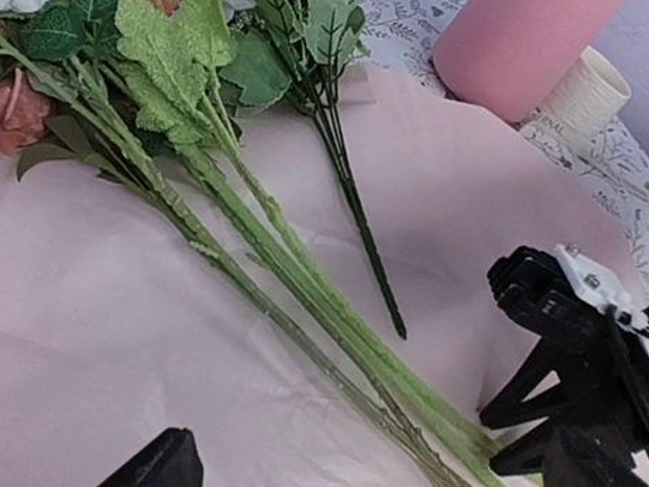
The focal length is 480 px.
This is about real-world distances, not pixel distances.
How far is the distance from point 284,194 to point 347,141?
0.069 metres

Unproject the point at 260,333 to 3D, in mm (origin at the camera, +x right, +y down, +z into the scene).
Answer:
(-33, 47, 245)

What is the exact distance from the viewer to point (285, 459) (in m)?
0.215

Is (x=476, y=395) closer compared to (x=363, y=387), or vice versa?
(x=363, y=387)

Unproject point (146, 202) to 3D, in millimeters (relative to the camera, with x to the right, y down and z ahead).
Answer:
(-97, -21, 248)

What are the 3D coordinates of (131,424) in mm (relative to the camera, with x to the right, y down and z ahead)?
(-88, 82, 197)

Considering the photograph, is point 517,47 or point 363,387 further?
point 517,47

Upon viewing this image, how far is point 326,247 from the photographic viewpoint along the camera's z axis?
28.4 centimetres

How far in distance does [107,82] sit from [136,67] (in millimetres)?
22

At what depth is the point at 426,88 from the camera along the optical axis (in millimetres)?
430

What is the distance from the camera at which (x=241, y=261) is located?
0.830 ft

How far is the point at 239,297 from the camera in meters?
0.249

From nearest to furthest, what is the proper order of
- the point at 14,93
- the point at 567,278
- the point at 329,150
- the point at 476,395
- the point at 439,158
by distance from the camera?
the point at 567,278 → the point at 14,93 → the point at 476,395 → the point at 329,150 → the point at 439,158

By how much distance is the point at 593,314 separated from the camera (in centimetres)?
17.6

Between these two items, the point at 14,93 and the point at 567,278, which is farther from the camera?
the point at 14,93

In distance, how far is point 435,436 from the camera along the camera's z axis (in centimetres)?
24.7

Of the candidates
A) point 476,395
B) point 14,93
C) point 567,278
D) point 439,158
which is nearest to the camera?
point 567,278

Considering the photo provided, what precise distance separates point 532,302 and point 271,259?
13.3 cm

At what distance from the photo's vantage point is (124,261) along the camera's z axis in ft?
0.768

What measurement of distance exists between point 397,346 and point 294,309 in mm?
66

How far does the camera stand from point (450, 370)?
277mm

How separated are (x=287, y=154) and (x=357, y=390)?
0.151m

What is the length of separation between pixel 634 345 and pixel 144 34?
27.6 centimetres
